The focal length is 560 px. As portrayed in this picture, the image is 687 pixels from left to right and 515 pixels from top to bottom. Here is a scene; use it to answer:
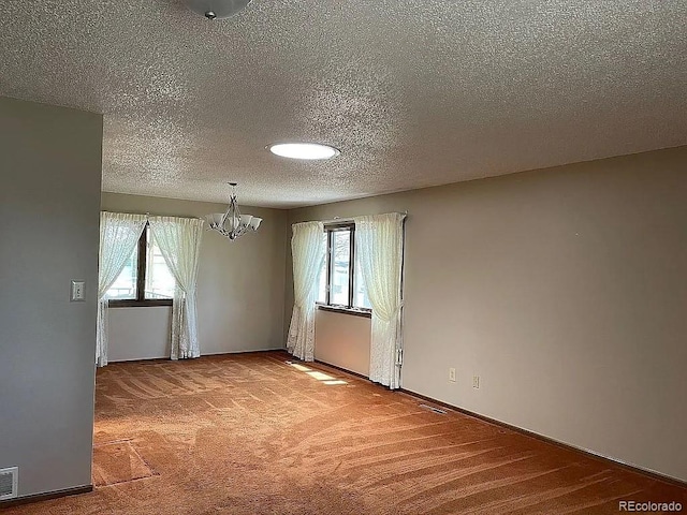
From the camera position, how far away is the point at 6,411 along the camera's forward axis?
2.93 meters

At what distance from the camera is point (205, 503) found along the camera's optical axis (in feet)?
10.1

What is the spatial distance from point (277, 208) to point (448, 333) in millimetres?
3789

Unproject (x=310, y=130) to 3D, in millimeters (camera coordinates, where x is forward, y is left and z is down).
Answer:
(3416, 201, -782)

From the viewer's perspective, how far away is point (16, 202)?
2.96m

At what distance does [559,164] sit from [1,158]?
3.75 metres

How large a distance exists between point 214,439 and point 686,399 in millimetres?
3257

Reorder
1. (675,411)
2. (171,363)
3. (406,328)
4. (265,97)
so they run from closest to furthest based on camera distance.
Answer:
(265,97)
(675,411)
(406,328)
(171,363)

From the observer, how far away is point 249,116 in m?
3.15

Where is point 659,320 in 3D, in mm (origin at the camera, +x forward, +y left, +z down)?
(3689, -2100, 417)

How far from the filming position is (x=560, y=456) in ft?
13.3

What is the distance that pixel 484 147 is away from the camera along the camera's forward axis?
3781 mm

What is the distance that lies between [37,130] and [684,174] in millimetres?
3902

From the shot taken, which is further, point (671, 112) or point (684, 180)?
point (684, 180)

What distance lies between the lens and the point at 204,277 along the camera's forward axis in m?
7.71

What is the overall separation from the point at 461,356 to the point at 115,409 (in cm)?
318

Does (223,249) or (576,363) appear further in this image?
(223,249)

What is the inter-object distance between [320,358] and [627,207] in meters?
4.58

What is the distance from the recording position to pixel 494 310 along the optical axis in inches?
194

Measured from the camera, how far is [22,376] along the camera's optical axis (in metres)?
2.97

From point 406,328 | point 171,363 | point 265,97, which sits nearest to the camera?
point 265,97

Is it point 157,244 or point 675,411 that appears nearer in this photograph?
point 675,411

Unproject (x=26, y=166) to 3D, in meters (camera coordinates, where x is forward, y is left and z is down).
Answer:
(2.98, 1.70, -0.49)
